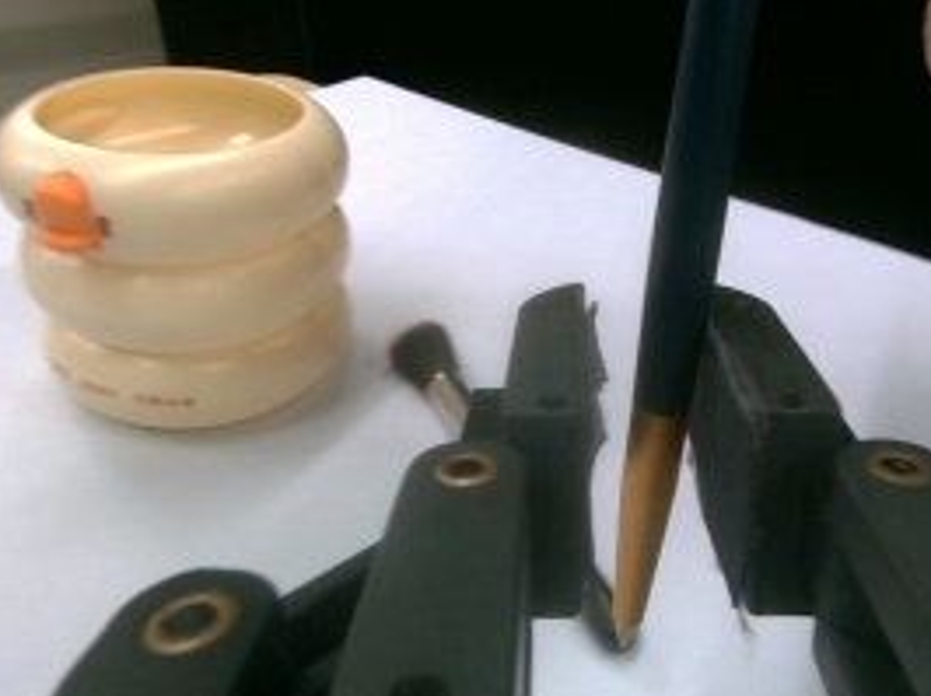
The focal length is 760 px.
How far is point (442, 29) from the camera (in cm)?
123.9
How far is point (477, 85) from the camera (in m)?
1.234
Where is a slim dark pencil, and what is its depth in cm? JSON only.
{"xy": [698, 166], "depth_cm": 8.4}
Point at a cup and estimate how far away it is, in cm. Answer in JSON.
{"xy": [166, 169], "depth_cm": 20.8}
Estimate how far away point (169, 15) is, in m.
1.272
